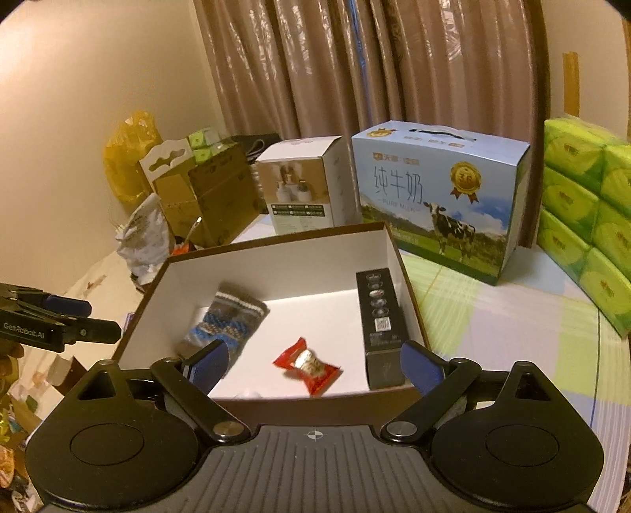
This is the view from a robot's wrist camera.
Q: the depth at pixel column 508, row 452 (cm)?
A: 4.2 centimeters
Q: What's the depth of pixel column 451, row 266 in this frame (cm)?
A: 44.8 centimeters
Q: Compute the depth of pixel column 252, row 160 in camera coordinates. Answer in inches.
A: 55.4 inches
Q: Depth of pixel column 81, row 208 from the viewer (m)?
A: 1.224 meters
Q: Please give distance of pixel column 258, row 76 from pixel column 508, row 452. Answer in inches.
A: 73.5 inches
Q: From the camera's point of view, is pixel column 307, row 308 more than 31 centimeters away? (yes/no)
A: yes
